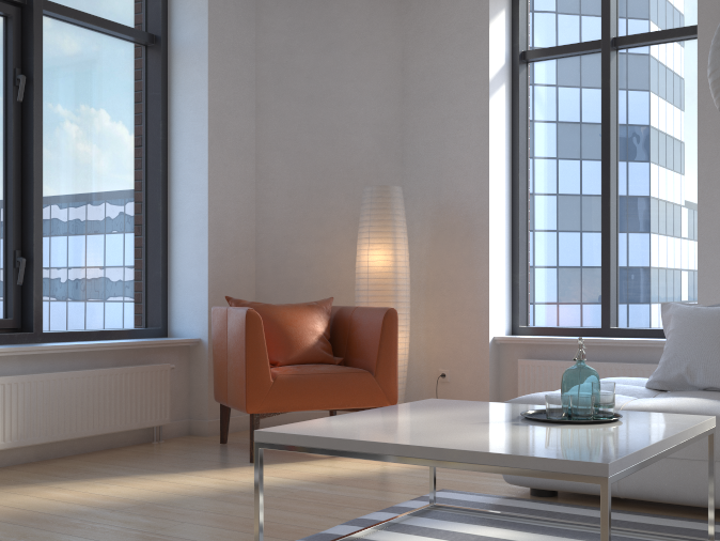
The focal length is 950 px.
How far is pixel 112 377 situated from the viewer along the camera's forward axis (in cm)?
524

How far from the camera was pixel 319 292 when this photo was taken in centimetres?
629

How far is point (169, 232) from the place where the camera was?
6.02 m

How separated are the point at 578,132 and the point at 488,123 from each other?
631mm

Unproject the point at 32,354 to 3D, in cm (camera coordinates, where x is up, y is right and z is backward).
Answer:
(-44, -170, -494)

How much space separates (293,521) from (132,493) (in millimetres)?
903

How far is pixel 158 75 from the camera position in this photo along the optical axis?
6029 mm

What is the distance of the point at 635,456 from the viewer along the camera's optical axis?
7.88ft

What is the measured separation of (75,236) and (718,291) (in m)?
3.70

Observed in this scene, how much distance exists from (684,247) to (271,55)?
2914 millimetres

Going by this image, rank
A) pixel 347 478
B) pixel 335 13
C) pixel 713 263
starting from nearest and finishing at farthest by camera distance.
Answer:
pixel 347 478 < pixel 713 263 < pixel 335 13

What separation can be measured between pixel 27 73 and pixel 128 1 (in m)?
1.01

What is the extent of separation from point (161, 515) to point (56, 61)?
2988 millimetres

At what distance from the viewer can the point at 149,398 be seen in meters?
5.46

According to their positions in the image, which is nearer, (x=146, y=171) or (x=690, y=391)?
(x=690, y=391)

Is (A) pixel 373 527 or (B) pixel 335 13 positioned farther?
(B) pixel 335 13

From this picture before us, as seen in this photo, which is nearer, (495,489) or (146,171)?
(495,489)

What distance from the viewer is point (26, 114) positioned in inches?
207

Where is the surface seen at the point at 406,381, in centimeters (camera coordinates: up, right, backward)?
(-75, 31, -637)

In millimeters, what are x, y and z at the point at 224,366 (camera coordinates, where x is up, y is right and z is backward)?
(-527, -744, -5222)

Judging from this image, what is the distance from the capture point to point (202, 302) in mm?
5855

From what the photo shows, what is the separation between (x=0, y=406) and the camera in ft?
15.2

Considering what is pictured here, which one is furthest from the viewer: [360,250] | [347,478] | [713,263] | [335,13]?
[335,13]
